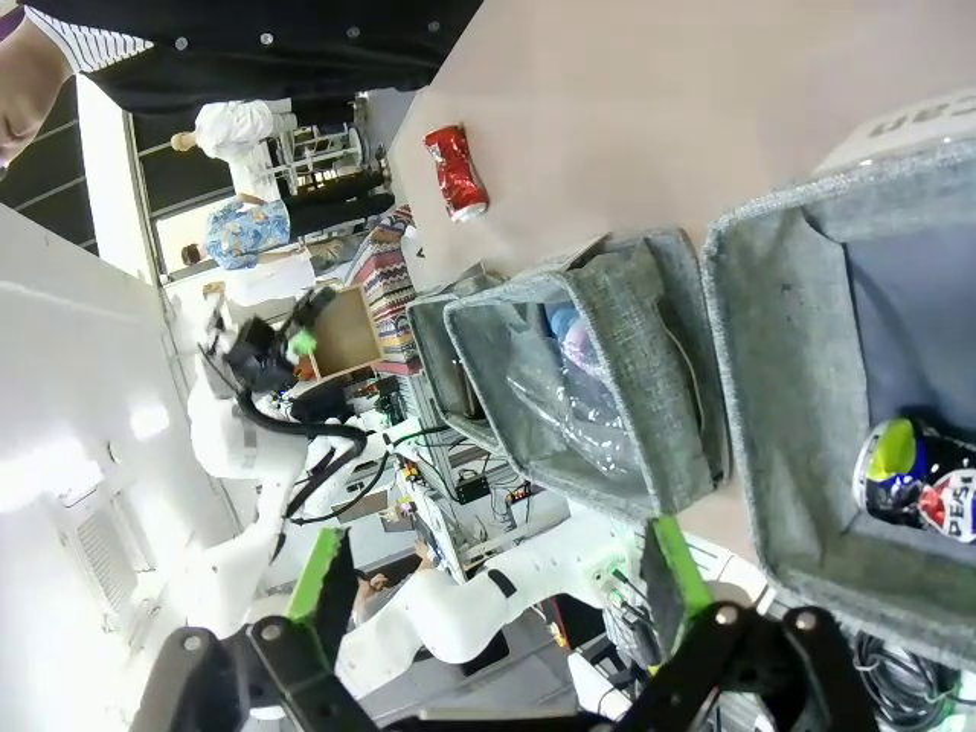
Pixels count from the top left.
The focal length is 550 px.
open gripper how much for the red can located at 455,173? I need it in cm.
5.0 cm

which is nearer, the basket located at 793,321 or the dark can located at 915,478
the dark can

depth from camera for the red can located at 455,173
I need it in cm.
67.6 cm

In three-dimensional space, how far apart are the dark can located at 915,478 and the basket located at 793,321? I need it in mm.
121 mm

